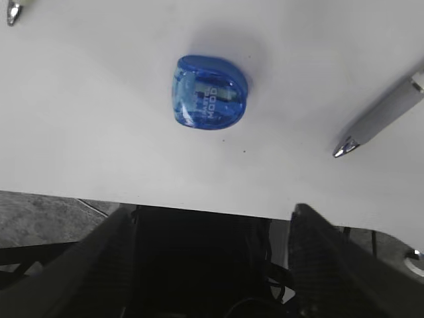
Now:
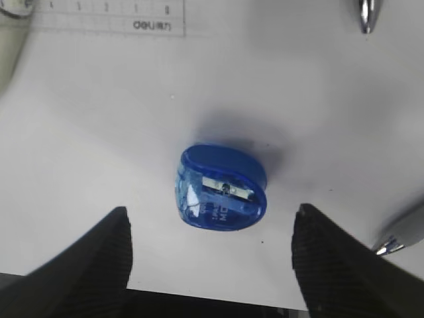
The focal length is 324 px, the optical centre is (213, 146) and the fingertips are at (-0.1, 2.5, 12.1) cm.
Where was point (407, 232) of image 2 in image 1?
[360, 132]
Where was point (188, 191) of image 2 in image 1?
[182, 91]
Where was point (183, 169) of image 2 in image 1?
[179, 71]
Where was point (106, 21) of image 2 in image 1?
out of view
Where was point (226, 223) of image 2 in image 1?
[213, 122]
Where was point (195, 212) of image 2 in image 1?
[187, 112]
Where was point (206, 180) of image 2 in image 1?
[197, 83]
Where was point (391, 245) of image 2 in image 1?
[347, 146]
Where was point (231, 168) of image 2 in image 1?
[218, 70]
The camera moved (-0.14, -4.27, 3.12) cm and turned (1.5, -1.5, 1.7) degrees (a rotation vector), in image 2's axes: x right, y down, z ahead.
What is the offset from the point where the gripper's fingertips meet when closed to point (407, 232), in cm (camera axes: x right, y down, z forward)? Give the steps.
Same point in image 1: (360, 132)
Lens distortion: small
With the camera's turn undone = (360, 132) rotated by (-1.5, 1.5, -1.7) degrees = (370, 136)
Shift in y = 136 - 232 = -96 px
Pixels from centre = 136 - 146 = -10 px
Depth = (focal length * move down - pixels from centre * move ahead) / shift = (324 * (-4.27) - (-10) * 3.12) / (-96) = (-1383.48 - (-31.2)) / (-96) = -1352.28 / (-96) = 14.1 cm
Right of the camera = (x - centre x) * depth / focal length = (407 - 213) * 14.1 / 324 = 8.4 cm
Down from the camera = (y - centre y) * depth / focal length = (232 - 146) * 14.1 / 324 = 3.7 cm
From the fingertips = (right, down, depth) - fingertips = (8.4, 3.7, 14.1) - (-0.1, 2.5, 12.1) = (8.5, 1.2, 2.0) cm
Between the fingers? no
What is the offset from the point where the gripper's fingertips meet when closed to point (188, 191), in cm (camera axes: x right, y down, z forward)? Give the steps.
Same point in image 1: (182, 91)
Lens distortion: small
With the camera's turn undone = (182, 91) rotated by (-1.5, 1.5, -1.7) degrees = (189, 101)
Shift in y = 101 - 191 = -90 px
Pixels from centre = 101 - 146 = -45 px
Depth = (focal length * move down - pixels from centre * move ahead) / shift = (324 * (-4.27) - (-45) * 3.12) / (-90) = (-1383.48 - (-140.4)) / (-90) = -1243.08 / (-90) = 13.8 cm
Right of the camera = (x - centre x) * depth / focal length = (188 - 213) * 13.8 / 324 = -1.1 cm
Down from the camera = (y - centre y) * depth / focal length = (191 - 146) * 13.8 / 324 = 1.9 cm
From the fingertips = (right, down, depth) - fingertips = (-1.1, 1.9, 13.8) - (-0.1, 2.5, 12.1) = (-1.0, -0.6, 1.7) cm
Between the fingers? no
